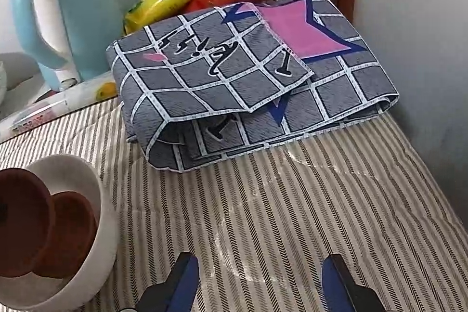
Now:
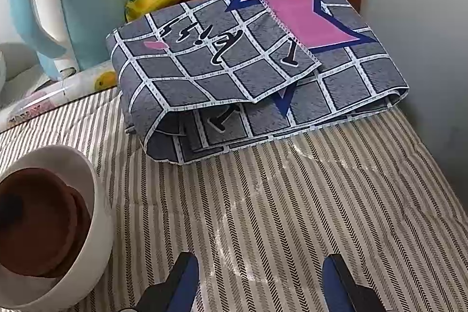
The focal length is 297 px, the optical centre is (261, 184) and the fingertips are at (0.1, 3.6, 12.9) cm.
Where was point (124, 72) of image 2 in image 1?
[125, 84]
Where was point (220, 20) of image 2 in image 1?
[216, 32]
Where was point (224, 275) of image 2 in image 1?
[223, 276]
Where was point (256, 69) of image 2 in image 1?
[252, 79]
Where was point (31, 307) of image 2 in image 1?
[38, 308]
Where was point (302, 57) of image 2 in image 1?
[295, 67]
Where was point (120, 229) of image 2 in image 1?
[124, 234]
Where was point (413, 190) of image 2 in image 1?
[404, 192]
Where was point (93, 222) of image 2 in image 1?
[99, 228]
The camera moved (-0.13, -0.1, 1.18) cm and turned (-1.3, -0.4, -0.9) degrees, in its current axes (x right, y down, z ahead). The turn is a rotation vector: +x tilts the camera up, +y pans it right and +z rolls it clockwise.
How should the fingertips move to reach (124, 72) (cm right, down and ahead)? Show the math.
Same point in image 1: (125, 84)
Lens distortion: too large to triangulate
Depth ≈ 22.5 cm
Right of the camera ≈ -11.8 cm
Down from the camera ≈ -9.7 cm
Offset = (right, down, depth) - fingertips = (-11.8, -9.7, 22.5) - (0.1, 3.6, 12.9) = (-11.9, -13.3, 9.6) cm
Between the fingers? no
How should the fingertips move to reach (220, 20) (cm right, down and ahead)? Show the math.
Same point in image 1: (216, 32)
Lens distortion: too large to triangulate
Depth ≈ 26.3 cm
Right of the camera ≈ -4.1 cm
Down from the camera ≈ -16.4 cm
Offset = (right, down, depth) - fingertips = (-4.1, -16.4, 26.3) - (0.1, 3.6, 12.9) = (-4.2, -20.0, 13.4) cm
Between the fingers? no
